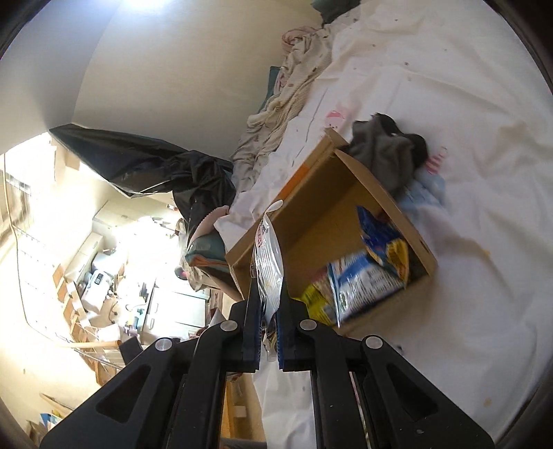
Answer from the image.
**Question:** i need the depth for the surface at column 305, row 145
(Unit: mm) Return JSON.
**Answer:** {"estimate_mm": 644}

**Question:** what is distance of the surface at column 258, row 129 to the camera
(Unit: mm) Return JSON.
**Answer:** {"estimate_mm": 1217}

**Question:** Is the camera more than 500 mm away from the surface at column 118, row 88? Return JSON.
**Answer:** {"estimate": true}

